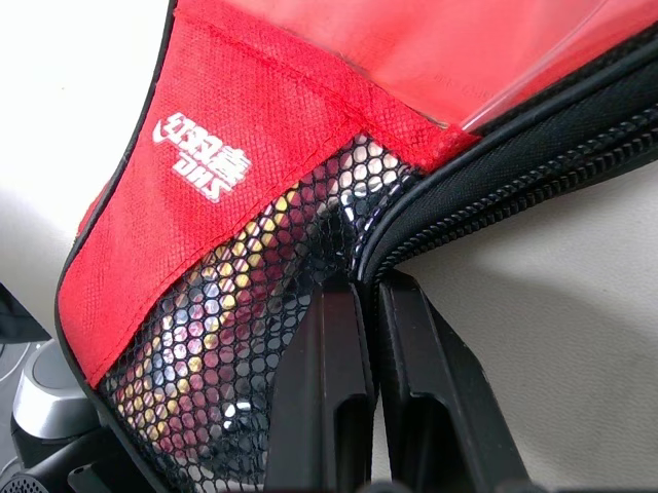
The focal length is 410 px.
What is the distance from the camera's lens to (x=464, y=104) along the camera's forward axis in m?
0.094

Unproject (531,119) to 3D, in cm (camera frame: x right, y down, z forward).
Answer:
(3.6, -2.2, 7.0)

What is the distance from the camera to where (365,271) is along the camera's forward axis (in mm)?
85

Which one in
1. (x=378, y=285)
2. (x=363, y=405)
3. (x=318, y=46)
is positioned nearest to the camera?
(x=363, y=405)

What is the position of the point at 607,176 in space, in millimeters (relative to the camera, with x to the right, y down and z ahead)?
(58, -15, 83)

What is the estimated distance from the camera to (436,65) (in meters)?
0.096

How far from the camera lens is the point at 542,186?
76 mm

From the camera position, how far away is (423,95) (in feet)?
0.320

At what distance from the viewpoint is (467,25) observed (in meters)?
0.093

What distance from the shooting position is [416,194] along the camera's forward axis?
0.080 m

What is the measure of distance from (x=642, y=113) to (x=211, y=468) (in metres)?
0.117

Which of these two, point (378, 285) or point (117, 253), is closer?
point (378, 285)

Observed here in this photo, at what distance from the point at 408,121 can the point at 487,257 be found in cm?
3.7

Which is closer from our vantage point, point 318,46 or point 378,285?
point 378,285

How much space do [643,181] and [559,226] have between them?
21 millimetres

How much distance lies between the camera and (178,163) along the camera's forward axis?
11.3 cm

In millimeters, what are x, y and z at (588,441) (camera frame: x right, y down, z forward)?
(57, 42, 87)

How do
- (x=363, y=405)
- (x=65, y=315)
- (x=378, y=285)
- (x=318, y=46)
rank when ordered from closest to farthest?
(x=363, y=405), (x=378, y=285), (x=318, y=46), (x=65, y=315)

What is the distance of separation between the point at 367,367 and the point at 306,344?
0.035 feet

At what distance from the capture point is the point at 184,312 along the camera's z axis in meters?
0.105

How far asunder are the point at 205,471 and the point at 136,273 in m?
0.057

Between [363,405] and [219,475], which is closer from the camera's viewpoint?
[363,405]
